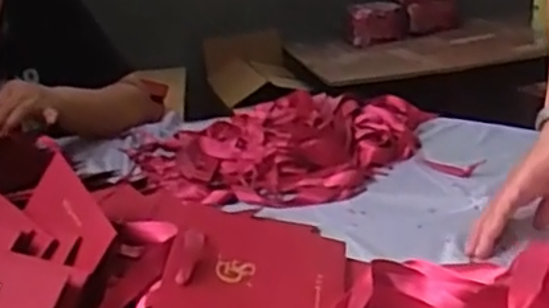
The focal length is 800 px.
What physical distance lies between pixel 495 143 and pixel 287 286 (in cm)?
51.1

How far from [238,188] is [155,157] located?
0.206 meters

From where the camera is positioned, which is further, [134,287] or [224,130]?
[224,130]

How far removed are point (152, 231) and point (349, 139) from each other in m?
0.399

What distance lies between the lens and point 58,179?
2.250 ft

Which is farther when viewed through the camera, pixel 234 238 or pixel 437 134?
pixel 437 134

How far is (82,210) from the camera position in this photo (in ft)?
2.136

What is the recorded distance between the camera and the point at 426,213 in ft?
2.755

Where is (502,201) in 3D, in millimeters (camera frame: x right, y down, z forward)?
(205, 43, 712)

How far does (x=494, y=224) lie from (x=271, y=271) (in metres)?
0.215

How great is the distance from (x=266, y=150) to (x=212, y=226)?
355 mm

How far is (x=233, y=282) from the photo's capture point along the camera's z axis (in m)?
0.621

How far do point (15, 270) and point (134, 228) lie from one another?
10.4 cm

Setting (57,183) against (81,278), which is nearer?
(81,278)

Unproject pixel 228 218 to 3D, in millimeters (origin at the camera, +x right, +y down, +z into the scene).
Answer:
(-39, 55, 686)

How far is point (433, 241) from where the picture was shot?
30.48 inches

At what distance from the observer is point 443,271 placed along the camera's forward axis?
20.14 inches

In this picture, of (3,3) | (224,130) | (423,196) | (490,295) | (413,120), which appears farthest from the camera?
(3,3)

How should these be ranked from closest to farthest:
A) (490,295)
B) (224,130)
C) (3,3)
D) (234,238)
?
(490,295) < (234,238) < (224,130) < (3,3)

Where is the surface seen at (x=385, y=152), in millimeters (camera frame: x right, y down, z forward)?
(141, -2, 1011)

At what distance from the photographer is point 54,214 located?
67.2 centimetres

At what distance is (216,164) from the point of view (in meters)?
1.012

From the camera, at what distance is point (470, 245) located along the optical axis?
28.73 inches
